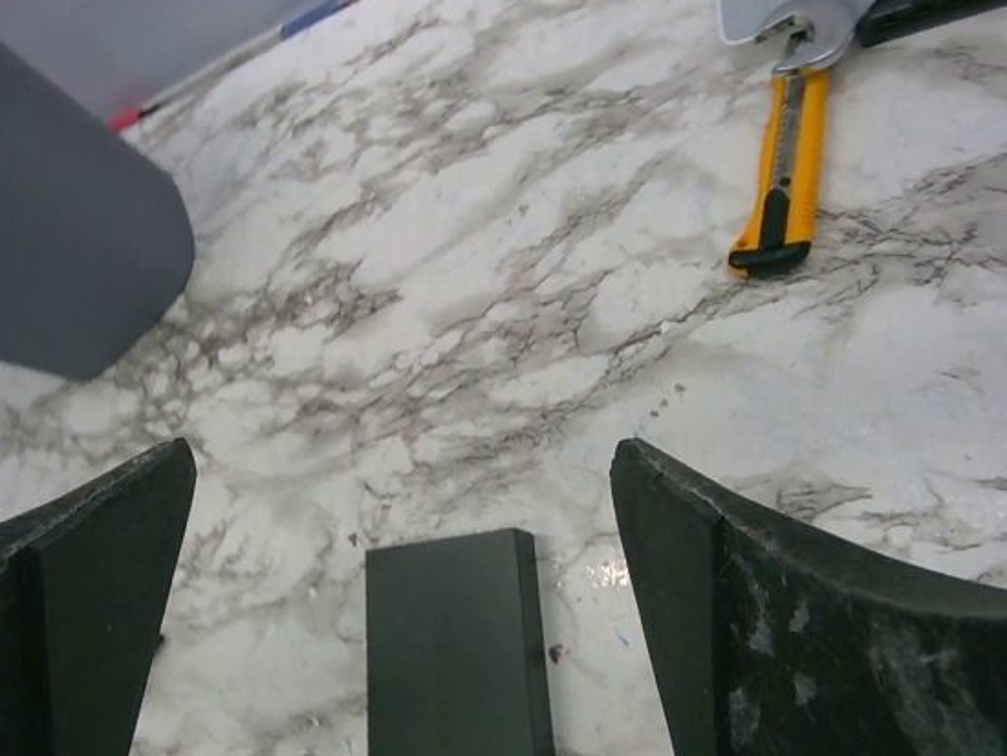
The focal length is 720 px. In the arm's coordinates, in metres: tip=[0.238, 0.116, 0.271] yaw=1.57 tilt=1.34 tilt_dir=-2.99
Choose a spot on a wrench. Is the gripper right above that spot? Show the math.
Wrench: pixel (826, 13)
Spot straight below the gripper: (701, 591)
Error right in the image ≈ 0.121 m
Error up in the image ≈ 0.280 m
Image right, in the arm's axes = (cos(yaw), sin(yaw)) = (cos(1.57), sin(1.57)) = (0.001, 1.000)
Image up, in the arm's axes = (-sin(yaw), cos(yaw)) = (-1.000, 0.001)
Move = error right × image right + error up × image up = 0.121 × (0.001, 1.000) + 0.280 × (-1.000, 0.001) = (-0.280, 0.121) m
New position = tip + move = (0.238, 0.116) + (-0.280, 0.121) = (-0.042, 0.237) m
Distance to move = √((-0.280)² + 0.121²) = 0.305 m
Lined up (within 0.02 m)? 0.305 ≥ 0.02, so no
